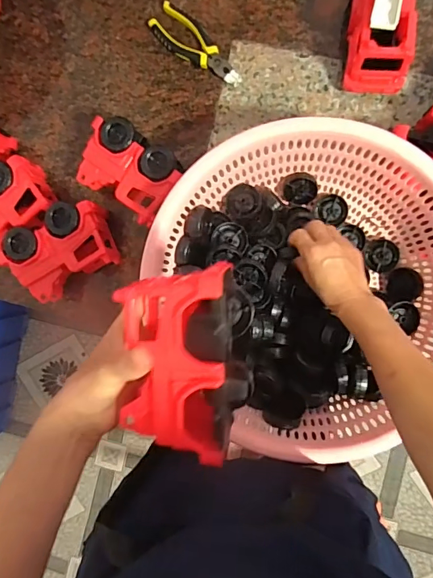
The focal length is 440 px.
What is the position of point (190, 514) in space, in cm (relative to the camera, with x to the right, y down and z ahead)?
(-2.1, 18.2, 35.6)

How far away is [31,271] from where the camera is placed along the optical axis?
0.611 m

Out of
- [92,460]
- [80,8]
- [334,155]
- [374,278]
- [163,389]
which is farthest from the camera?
[92,460]

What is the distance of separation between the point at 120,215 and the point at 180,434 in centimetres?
43.7

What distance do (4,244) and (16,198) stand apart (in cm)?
6.8

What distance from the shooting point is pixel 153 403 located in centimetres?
35.7

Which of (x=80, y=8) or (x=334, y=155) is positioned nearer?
(x=334, y=155)

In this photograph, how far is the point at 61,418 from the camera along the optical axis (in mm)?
360

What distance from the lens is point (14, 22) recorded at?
708mm

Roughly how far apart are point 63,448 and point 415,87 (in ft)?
2.131

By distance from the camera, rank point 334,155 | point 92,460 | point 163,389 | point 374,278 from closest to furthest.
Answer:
1. point 163,389
2. point 334,155
3. point 374,278
4. point 92,460

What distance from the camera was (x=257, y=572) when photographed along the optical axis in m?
0.271

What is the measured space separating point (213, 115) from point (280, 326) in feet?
1.098

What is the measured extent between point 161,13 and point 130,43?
64mm

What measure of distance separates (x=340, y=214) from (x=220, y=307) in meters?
0.351

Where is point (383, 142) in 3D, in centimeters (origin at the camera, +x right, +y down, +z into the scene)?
(19.6, -17.2, 51.0)

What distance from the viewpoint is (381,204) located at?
1.963ft

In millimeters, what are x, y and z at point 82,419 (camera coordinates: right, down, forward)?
(-110, 108, 364)

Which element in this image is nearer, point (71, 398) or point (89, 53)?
point (71, 398)

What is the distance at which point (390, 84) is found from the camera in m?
0.595

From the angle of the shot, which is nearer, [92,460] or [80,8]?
[80,8]

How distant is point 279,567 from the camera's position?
0.281m

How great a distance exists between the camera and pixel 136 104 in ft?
2.211
